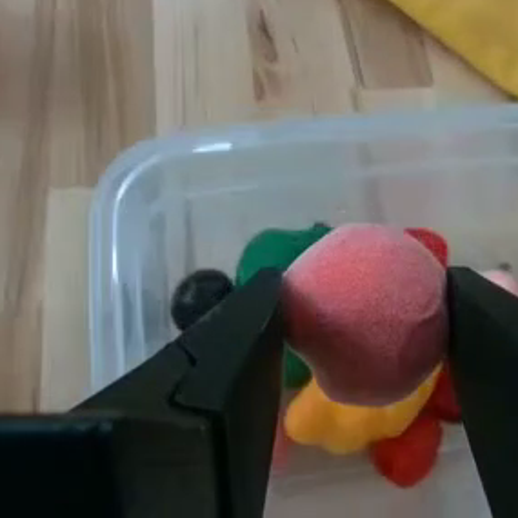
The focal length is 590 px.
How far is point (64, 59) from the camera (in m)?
0.26
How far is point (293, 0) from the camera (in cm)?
29.3
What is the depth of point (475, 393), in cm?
8.8
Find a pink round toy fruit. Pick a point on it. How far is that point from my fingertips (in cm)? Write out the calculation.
Where the fingertips would meet: pixel (374, 299), depth ≈ 11.0 cm
Pink round toy fruit: pixel (364, 311), depth ≈ 9.4 cm
Ahead = object depth - fingertip depth = 9.4 - 11.0 = -1.6 cm
Right of the fingertips ≈ -0.3 cm
Down from the fingertips ≈ -0.1 cm
Total distance = √(ahead² + right² + down²) = √((-1.6)² + (-0.3)² + (-0.1)²) = 1.6 cm
